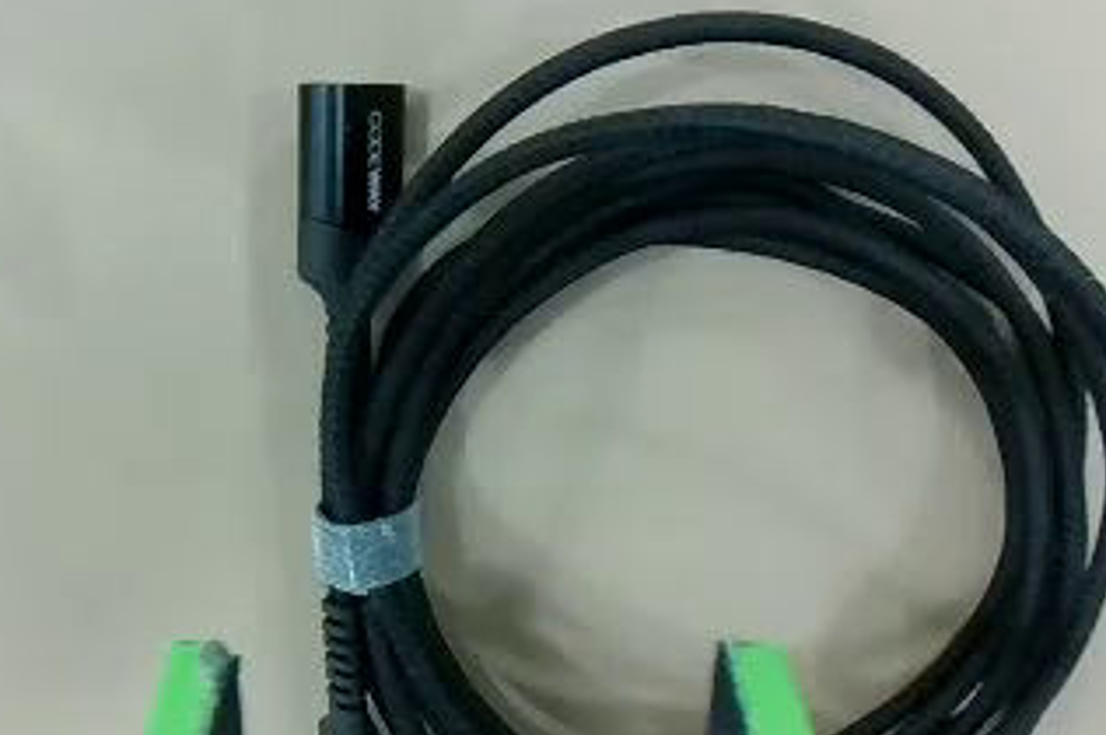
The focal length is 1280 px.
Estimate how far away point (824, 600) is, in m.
0.201
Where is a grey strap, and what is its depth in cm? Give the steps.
Location: (365, 558)
Opposite edges: (317, 557), (417, 546)
Apparent span = √((417 − 317)² + (557 − 546)²) = 101 px
Real span ≈ 1.5 cm
Depth = focal length × real span / apparent span = 1280 × 1.5 / 101 = 19.0 cm
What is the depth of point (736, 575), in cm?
20.2
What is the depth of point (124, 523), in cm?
21.4
